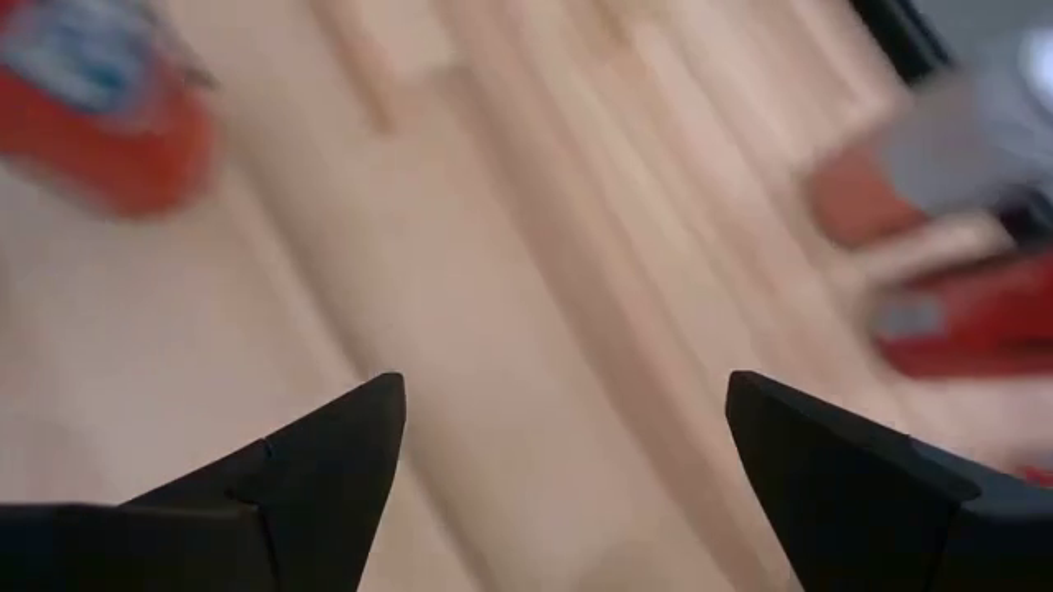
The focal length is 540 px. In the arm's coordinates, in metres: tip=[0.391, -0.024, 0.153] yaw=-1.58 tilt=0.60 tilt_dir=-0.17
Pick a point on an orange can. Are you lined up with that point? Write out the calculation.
Orange can: at (104, 115)
Spot straight below the gripper: (507, 411)
Gap right in the image ≈ -0.132 m
Gap up in the image ≈ 0.081 m
Image right, in the arm's axes = (cos(yaw), sin(yaw)) = (cos(-1.58), sin(-1.58)) = (-0.009, -1.000)
Image up, in the arm's axes = (-sin(yaw), cos(yaw)) = (1.000, -0.009)
Move = gap right * image right + gap up * image up = -0.132 * (-0.009, -1.000) + 0.081 * (1.000, -0.009) = (0.082, 0.131) m
Target = tip + move = (0.391, -0.024) + (0.082, 0.131) = (0.473, 0.107) m
Length of the move = sqrt(0.082^2 + 0.131^2) = 0.155 m
Lined up (within 0.02 m)? 0.155 >= 0.02, so no
